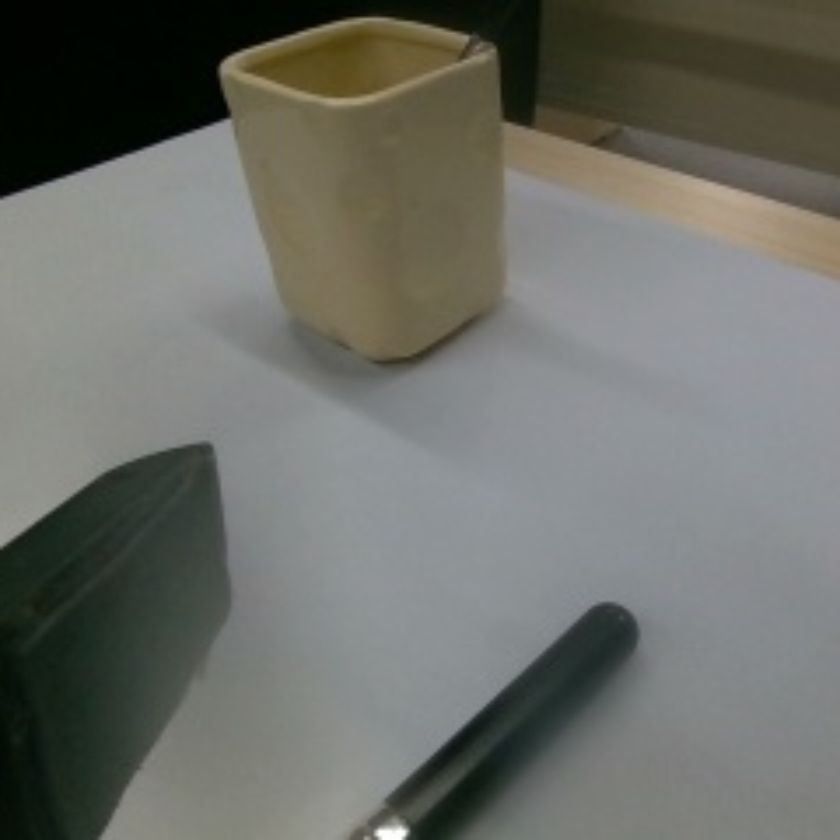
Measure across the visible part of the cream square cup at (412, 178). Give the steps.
True size ≈ 9.7 cm
Edge pixels: (256, 219), (499, 156)
Apparent size = √((499 - 256)² + (219 - 156)²) = 251 px
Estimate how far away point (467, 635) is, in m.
0.216
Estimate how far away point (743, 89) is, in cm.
138.7
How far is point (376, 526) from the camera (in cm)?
24.7
